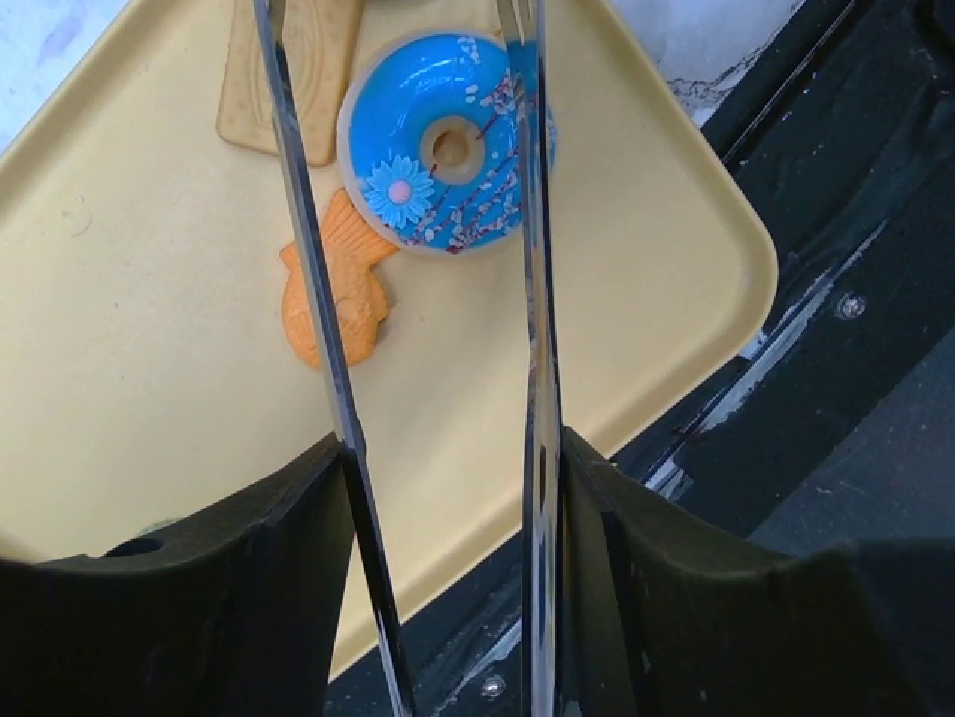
With a reach of 11 in from the fingertips, would the gripper be able to touch the yellow plastic tray seen at [157, 392] without moving the arm? Return a boolean.
True

To bring the blue-iced sprinkled doughnut to the yellow plastic tray seen at [157, 392], is the motion to the right or to the left in the image?
Left

If the robot picked up the blue-iced sprinkled doughnut and carried it over to the yellow plastic tray seen at [157, 392], would it move up or down in the image?
Down

